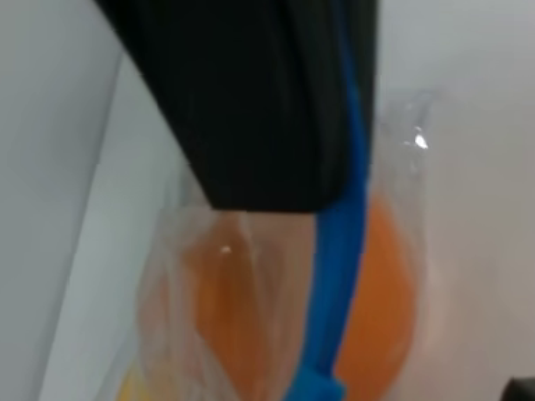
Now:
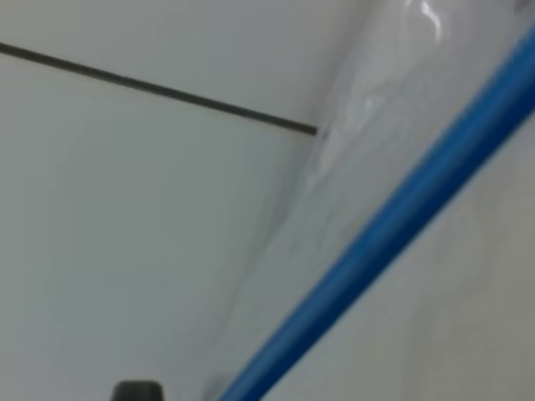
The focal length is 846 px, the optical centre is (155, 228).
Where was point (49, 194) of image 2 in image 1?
out of view
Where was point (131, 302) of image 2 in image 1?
out of view
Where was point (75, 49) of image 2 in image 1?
out of view
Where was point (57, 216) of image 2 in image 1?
out of view
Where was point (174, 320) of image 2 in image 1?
out of view
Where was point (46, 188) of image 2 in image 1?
out of view
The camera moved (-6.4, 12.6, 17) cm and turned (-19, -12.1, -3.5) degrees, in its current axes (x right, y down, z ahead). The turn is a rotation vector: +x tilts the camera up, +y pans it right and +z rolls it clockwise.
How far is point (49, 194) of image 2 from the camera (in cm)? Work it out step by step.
Same point in image 1: out of view, so can't triangulate
Depth ≈ 29.5 cm
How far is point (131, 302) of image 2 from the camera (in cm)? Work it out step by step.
Same point in image 1: out of view, so can't triangulate
Depth ≈ 31.9 cm
